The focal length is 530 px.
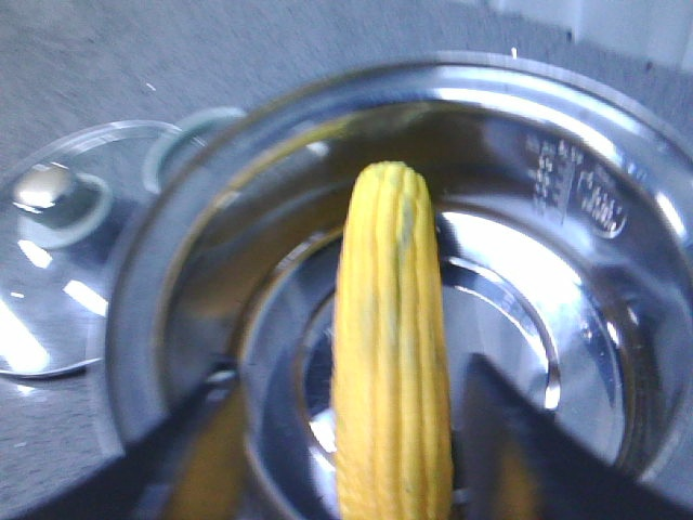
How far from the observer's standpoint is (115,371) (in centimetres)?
19.8

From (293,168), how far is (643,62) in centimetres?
33.0

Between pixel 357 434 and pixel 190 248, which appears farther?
pixel 190 248

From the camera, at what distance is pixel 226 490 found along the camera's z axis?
4.06 inches

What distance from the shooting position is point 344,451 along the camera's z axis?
8.04 inches

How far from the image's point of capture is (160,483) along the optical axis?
7.8 centimetres

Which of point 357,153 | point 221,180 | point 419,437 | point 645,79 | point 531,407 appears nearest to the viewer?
point 531,407

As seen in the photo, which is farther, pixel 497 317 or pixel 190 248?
pixel 497 317

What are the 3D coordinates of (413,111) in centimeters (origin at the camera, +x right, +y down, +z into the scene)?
(3.2, -7.0, 27.2)

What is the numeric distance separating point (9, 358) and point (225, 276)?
0.702ft

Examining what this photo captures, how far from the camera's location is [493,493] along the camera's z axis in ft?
0.302

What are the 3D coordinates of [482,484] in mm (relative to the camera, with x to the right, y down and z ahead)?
(24, 43, 98)

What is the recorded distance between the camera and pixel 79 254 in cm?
42.1

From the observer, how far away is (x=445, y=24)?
0.515m

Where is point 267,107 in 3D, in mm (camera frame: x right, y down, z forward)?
(-42, -72, 270)

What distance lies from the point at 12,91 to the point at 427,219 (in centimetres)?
54.0

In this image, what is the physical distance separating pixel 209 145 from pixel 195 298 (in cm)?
7.5

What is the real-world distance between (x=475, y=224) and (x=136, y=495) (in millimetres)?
252

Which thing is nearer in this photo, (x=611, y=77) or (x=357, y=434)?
(x=357, y=434)

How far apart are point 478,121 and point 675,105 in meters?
0.236

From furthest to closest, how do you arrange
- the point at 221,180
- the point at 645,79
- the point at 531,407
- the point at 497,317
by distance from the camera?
the point at 645,79
the point at 497,317
the point at 221,180
the point at 531,407

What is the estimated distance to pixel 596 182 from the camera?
0.772 feet

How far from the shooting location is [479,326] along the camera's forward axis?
0.309 metres
